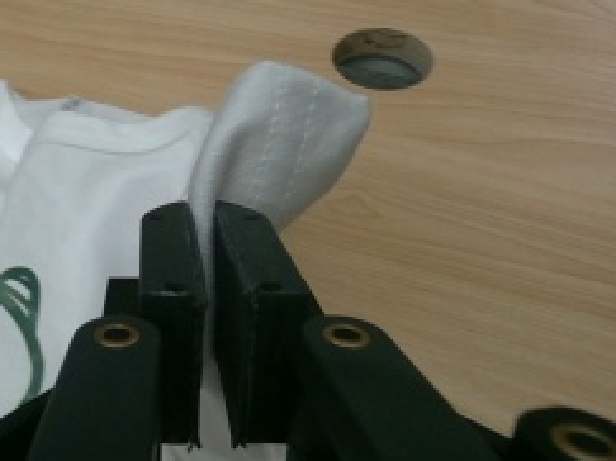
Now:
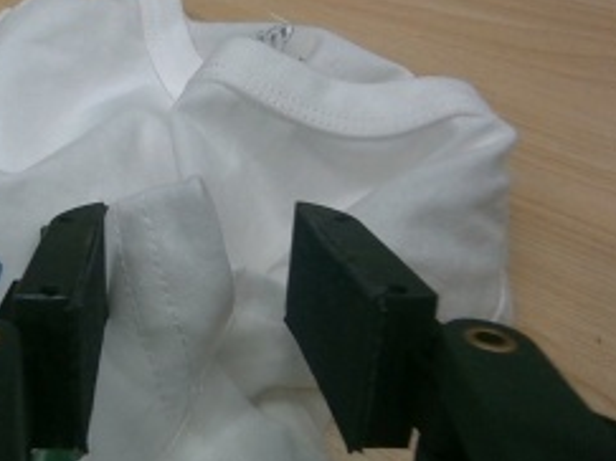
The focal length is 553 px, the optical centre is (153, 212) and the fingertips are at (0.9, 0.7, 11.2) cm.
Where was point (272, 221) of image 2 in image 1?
[72, 250]
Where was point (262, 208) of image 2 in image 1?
[71, 240]
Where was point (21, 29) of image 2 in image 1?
out of view
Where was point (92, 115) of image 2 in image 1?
out of view
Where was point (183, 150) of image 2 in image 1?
[16, 203]
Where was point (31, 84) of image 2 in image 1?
out of view
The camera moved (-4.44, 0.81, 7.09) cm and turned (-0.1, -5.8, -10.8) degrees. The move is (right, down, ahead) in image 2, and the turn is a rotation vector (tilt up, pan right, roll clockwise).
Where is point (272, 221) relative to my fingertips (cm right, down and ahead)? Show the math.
In image 1: (72, 250)
Lens distortion: small
With the camera's turn undone = (72, 250) rotated by (0.1, 5.8, 10.8) degrees = (123, 238)
Shift in x = 123 - 272 = -149 px
Pixels from centre = 123 - 153 = -30 px
Depth = (focal length * move right - pixels from centre * move ahead) / shift = (553 * (-4.44) - (-30) * 7.09) / (-149) = (-2455.32 - (-212.7)) / (-149) = -2242.62 / (-149) = 15.1 cm
Right of the camera = (x - centre x) * depth / focal length = (272 - 153) * 15.1 / 553 = 3.2 cm
Down from the camera = (y - centre y) * depth / focal length = (221 - 212) * 15.1 / 553 = 0.2 cm
From the fingertips = (right, down, depth) - fingertips = (3.2, 0.2, 15.1) - (0.9, 0.7, 11.2) = (2.3, -0.5, 3.9) cm
Between the fingers? no
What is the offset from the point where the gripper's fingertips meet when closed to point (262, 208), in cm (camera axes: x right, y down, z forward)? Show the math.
In image 1: (71, 240)
Lens distortion: small
With the camera's turn undone = (71, 240) rotated by (0.1, 5.8, 10.8) degrees = (124, 228)
Shift in x = 124 - 262 = -138 px
Pixels from centre = 124 - 153 = -29 px
Depth = (focal length * move right - pixels from centre * move ahead) / shift = (553 * (-4.44) - (-29) * 7.09) / (-138) = (-2455.32 - (-205.61)) / (-138) = -2249.71 / (-138) = 16.3 cm
Right of the camera = (x - centre x) * depth / focal length = (262 - 153) * 16.3 / 553 = 3.2 cm
Down from the camera = (y - centre y) * depth / focal length = (208 - 212) * 16.3 / 553 = -0.1 cm
From the fingertips = (right, down, depth) - fingertips = (3.2, -0.1, 16.3) - (0.9, 0.7, 11.2) = (2.3, -0.8, 5.1) cm
Between the fingers? no
